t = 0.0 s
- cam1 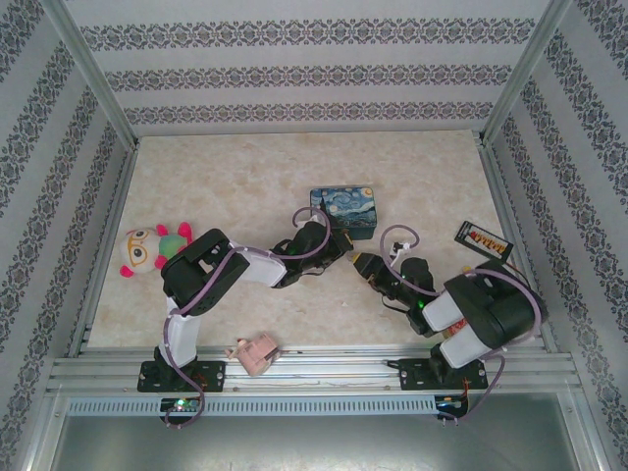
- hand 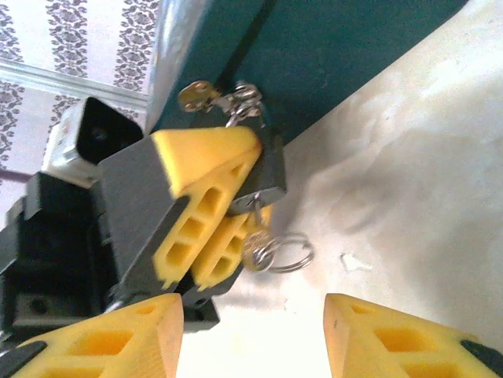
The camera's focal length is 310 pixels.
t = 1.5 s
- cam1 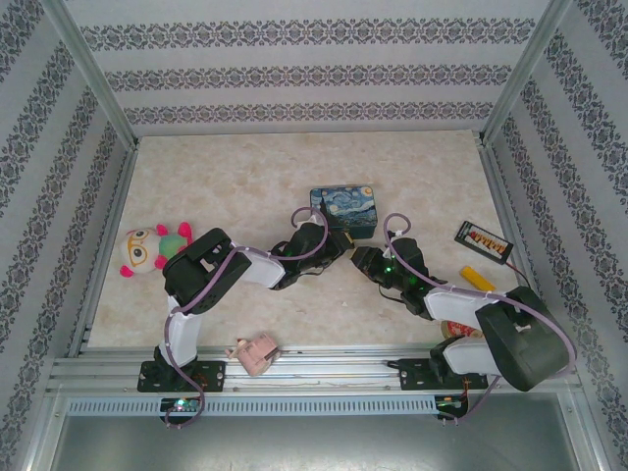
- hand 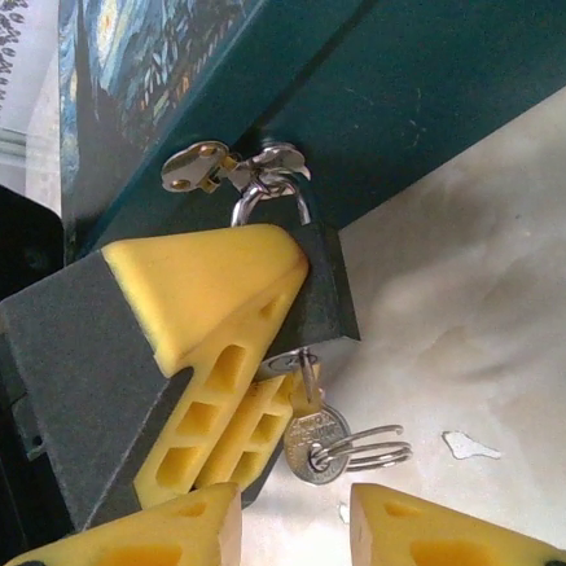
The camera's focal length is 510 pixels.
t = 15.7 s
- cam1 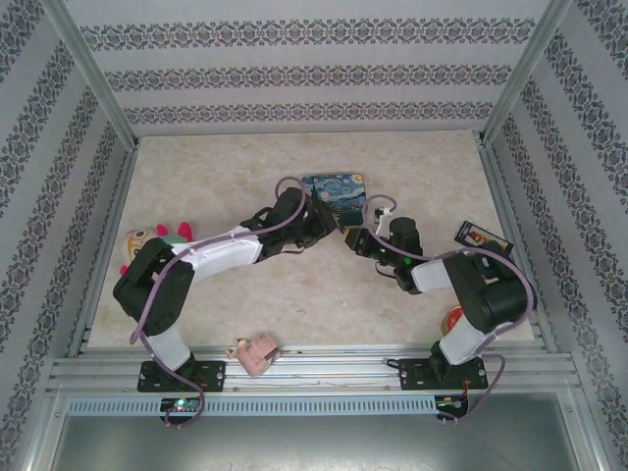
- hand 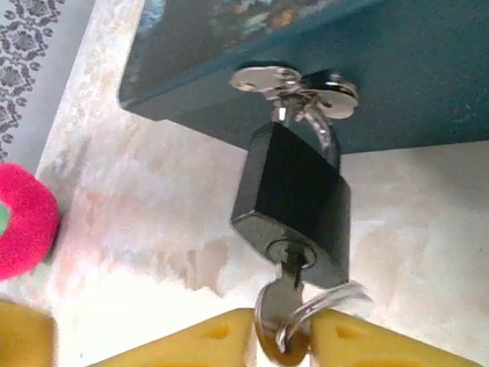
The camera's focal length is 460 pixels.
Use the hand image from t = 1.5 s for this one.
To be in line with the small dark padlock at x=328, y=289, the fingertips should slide 0.7 centimetres to the right.
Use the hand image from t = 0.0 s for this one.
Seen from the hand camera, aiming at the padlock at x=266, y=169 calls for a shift up.
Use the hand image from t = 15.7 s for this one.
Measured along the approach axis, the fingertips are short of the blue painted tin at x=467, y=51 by 2.1 centimetres.
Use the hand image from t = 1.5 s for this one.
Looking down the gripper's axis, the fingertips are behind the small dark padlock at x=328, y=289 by 3.3 centimetres.
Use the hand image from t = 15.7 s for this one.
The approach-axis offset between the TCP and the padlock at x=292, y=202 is 1.2 centimetres.
